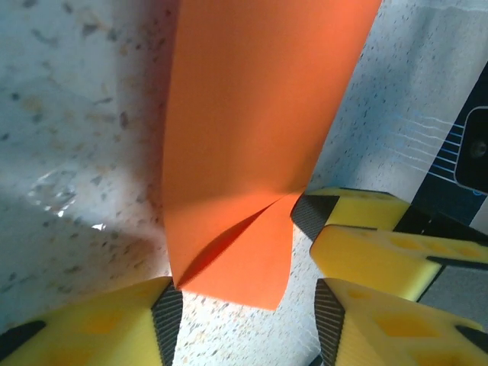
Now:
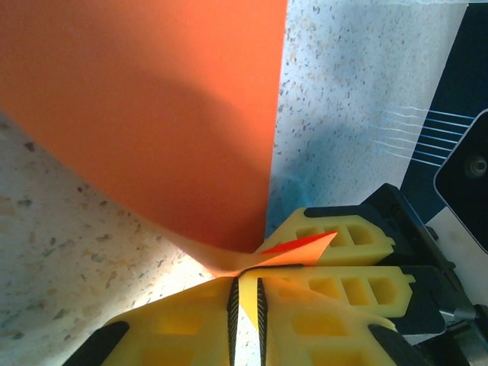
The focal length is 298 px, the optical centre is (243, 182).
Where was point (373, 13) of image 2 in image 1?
[403, 29]
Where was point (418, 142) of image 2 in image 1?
[438, 156]
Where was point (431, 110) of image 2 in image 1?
[456, 124]
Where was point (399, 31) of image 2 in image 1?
[430, 46]
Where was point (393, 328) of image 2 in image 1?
on the gripper
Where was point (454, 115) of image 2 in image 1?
hidden
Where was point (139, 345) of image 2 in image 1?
on the gripper
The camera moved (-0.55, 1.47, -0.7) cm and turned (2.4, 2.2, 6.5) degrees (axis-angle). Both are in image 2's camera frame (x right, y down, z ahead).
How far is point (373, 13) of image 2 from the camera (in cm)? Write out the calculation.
In image 1: (403, 29)
Lens distortion: small
Without the rotation = (403, 29) rotated by (-2.4, -2.2, -6.5) degrees = (369, 31)
Shift in y = 31 - 13 = 18 px
Pixels from centre = 31 - 182 = -151 px
Depth = (focal length * move down - pixels from centre * move ahead) / shift = (298 * 1.47 - (-151) * (-0.7)) / 18 = (438.06 - 105.7) / 18 = 332.36 / 18 = 18.5 cm
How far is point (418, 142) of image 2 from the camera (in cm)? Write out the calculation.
In image 1: (438, 156)
Lens distortion: small
Without the rotation = (438, 156) rotated by (-2.4, -2.2, -6.5) degrees = (418, 148)
Shift in y = 148 - 142 = 6 px, too small to triangulate
Depth: about 64.0 cm
